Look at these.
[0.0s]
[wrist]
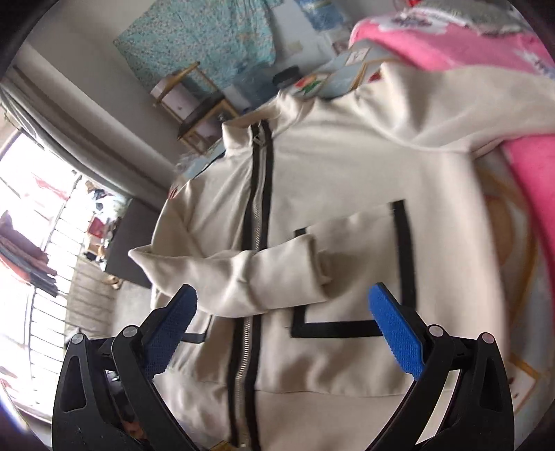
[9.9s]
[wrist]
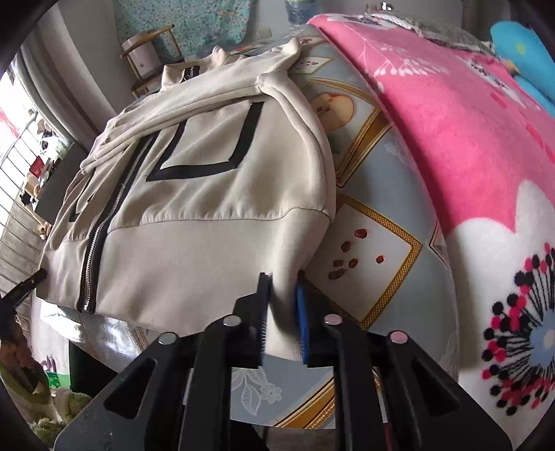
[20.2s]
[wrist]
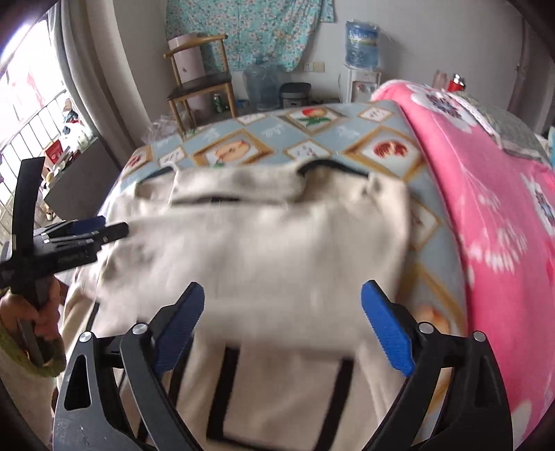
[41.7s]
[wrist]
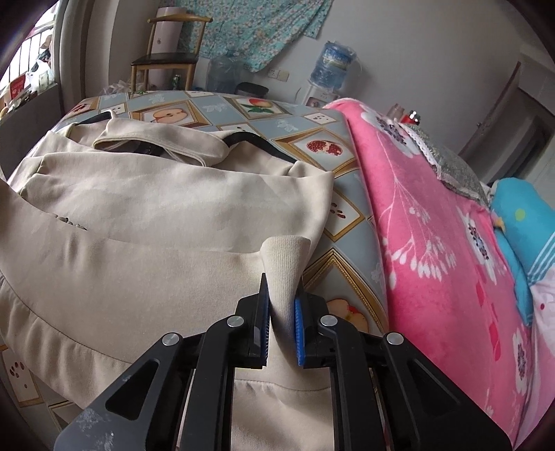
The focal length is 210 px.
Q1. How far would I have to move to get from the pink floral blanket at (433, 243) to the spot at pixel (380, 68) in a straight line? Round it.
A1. 73 inches.

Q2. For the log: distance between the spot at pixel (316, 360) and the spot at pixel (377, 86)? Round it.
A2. 82 inches.

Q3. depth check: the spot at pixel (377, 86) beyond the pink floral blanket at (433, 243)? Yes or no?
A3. Yes.

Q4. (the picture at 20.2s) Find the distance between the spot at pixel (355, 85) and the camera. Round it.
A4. 52 inches.

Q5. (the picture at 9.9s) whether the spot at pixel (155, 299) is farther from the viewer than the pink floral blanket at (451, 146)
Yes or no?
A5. No.

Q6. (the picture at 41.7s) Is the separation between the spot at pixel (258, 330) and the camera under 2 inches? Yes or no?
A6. No.

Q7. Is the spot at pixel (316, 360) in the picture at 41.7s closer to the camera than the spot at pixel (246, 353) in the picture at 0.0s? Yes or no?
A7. Yes.

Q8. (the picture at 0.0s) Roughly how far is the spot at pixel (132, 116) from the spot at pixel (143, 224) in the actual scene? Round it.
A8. 34 inches.

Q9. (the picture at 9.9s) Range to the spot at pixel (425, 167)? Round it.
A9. 7 inches.

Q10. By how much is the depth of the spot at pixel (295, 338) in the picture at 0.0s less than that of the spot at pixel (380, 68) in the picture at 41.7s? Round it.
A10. 45 inches.

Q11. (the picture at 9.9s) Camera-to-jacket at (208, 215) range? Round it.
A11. 6 inches.

